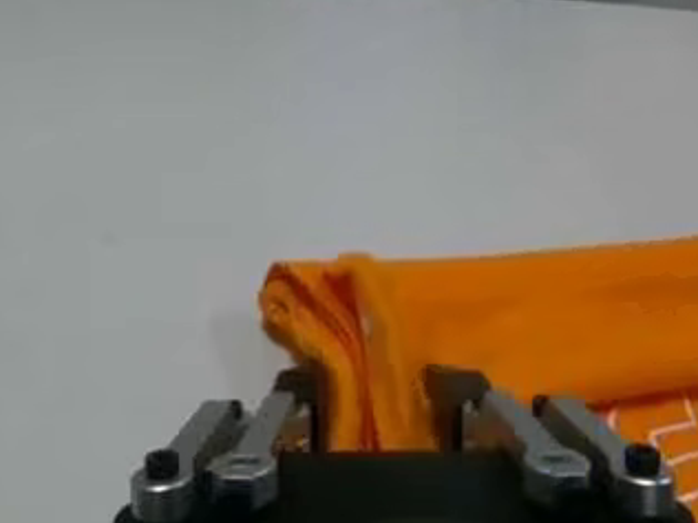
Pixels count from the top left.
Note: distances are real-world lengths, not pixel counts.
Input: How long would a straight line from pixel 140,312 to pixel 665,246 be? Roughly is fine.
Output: About 21 cm.
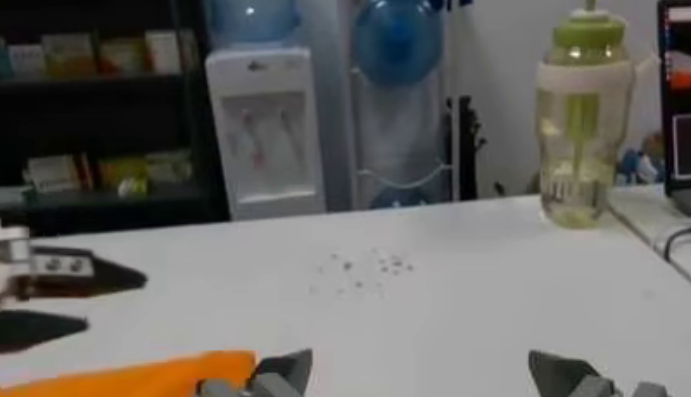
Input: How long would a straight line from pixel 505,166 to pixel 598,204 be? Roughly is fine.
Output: About 159 cm.
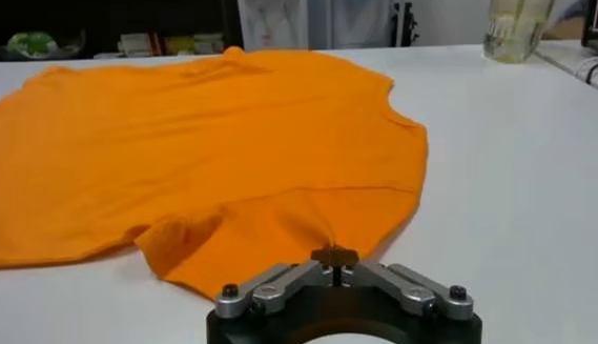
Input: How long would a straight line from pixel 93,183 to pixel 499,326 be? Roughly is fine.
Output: About 34 cm.
